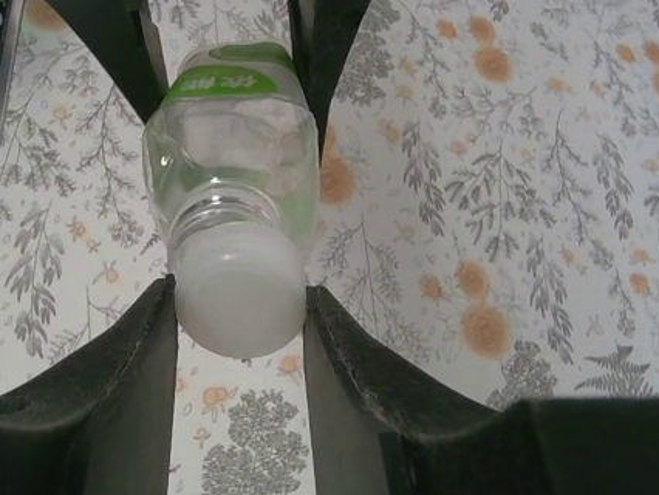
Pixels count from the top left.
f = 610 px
Planning a pinch grasp: is the white cap narrower than the 3 inches finger gap? Reply YES or NO.
Answer: YES
